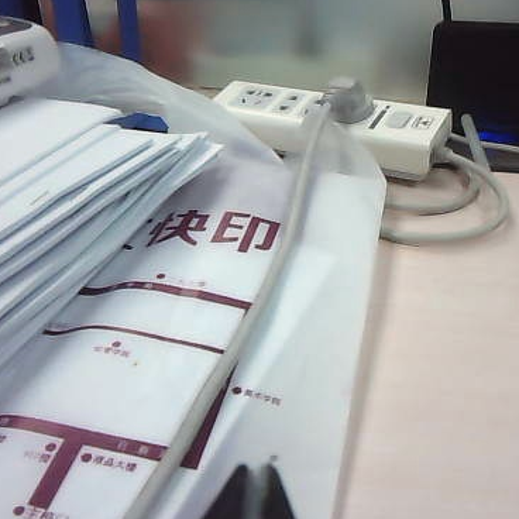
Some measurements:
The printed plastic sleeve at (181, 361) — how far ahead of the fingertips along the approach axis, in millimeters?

Roughly 145 mm.

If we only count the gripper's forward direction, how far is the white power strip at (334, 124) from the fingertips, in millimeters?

Still 377 mm.

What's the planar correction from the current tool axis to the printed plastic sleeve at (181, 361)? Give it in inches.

Go 2.0 in to the left and 4.2 in down.

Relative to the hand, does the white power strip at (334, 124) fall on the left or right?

Going by the photo, right.

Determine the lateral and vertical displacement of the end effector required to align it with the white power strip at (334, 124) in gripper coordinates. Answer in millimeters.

The in-plane displacement from the gripper axis to the white power strip at (334, 124) amounts to 18 mm to the right and 85 mm down.

